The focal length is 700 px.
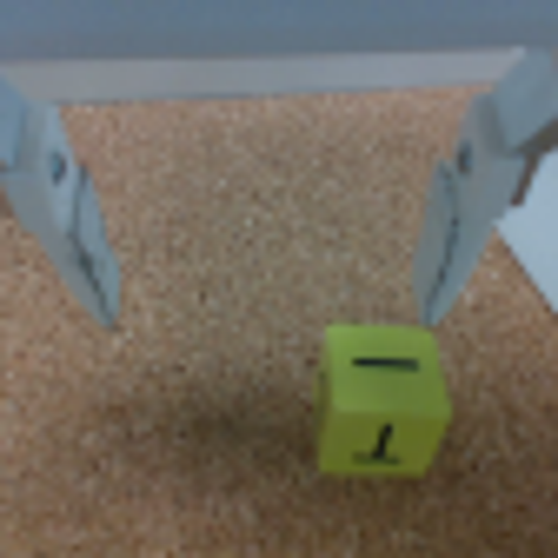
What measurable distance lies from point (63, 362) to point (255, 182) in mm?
133

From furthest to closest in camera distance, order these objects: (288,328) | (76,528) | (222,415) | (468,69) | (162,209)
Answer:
(468,69), (162,209), (288,328), (222,415), (76,528)

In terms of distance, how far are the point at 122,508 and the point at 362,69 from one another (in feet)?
0.931

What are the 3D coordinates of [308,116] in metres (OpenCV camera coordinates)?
(0.013, -0.090, 0.384)

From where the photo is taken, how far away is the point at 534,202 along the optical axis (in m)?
0.286

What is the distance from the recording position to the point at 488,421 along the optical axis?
9.61 inches

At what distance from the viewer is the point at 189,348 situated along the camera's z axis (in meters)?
0.256

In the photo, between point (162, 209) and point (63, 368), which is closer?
point (63, 368)

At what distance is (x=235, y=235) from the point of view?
0.304 m

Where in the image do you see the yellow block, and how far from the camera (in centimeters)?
[381,401], 20.2 centimeters

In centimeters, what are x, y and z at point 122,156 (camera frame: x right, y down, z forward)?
(-7.8, -6.0, 33.8)

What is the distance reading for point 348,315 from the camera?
0.905ft

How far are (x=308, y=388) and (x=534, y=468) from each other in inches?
3.11

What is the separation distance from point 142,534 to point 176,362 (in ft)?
0.211

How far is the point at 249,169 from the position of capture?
1.122ft

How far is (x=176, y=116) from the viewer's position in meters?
0.370

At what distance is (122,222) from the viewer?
0.303m

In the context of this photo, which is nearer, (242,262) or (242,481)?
(242,481)
